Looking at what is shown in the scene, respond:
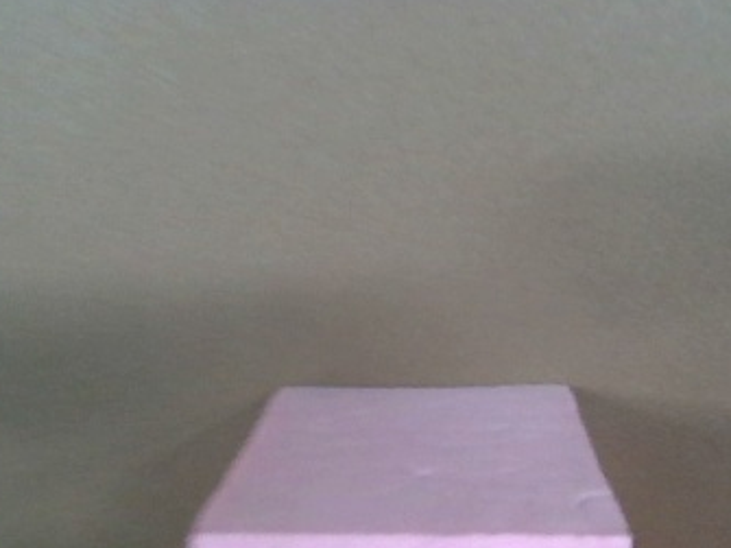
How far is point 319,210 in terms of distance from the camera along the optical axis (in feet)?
0.556

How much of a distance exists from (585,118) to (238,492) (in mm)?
93

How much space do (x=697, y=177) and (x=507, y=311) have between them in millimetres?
45

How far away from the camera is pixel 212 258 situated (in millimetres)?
174

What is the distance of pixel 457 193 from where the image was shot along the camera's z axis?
166mm

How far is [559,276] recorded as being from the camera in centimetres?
16.6

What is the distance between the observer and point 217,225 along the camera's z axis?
0.567 ft

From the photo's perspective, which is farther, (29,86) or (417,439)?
(29,86)

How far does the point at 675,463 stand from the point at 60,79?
0.479 feet

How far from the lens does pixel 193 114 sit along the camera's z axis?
16.9 centimetres

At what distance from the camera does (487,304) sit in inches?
6.65

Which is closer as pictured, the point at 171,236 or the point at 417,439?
the point at 417,439

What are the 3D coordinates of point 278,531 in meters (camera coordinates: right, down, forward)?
(-0.012, 0.036, 0.116)

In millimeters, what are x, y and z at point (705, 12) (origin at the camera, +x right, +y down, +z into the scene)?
(62, -48, 154)

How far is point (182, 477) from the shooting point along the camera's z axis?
0.605 ft

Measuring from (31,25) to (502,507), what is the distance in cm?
12.7

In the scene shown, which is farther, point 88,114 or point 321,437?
point 88,114

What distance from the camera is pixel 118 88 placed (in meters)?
0.170

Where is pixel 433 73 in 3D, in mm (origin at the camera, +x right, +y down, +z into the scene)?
(13, -38, 162)

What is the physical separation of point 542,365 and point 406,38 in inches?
2.72

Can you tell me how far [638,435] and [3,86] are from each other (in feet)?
0.476
